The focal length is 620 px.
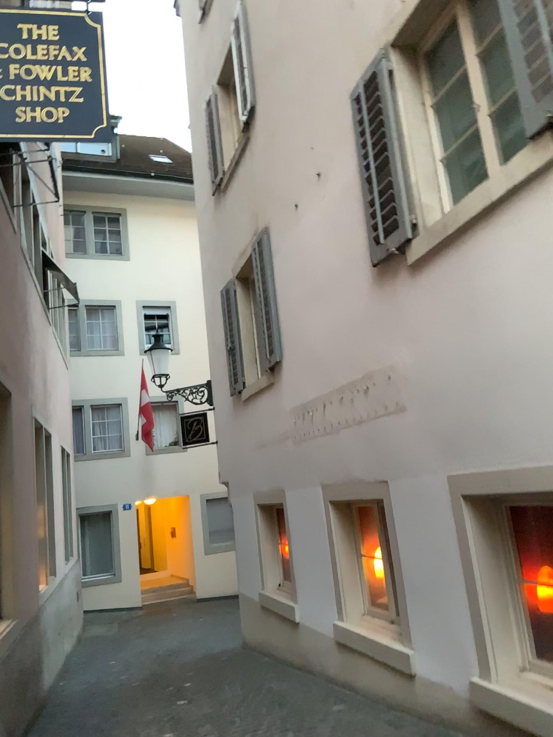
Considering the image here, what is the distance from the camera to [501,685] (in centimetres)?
341

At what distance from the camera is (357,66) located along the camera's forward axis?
15.0 feet

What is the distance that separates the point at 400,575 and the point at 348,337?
1.82 meters

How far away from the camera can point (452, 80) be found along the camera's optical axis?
156 inches

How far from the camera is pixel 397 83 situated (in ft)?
13.6

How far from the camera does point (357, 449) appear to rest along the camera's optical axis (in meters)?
4.89

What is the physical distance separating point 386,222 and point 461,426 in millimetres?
1506

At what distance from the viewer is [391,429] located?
14.5 feet

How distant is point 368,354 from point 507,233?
1.65 m

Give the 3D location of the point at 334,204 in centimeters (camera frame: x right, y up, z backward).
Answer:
(48, 127, -498)

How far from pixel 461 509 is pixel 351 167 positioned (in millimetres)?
2637

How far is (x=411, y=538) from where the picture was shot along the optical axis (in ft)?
13.8

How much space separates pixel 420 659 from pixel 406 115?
12.0 ft

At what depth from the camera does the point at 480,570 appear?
11.7ft

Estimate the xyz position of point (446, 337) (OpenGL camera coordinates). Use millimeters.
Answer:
(1031, 143, -3703)

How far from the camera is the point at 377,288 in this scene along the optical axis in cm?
448

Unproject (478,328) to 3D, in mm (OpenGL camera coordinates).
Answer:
(1125, 180, -3412)
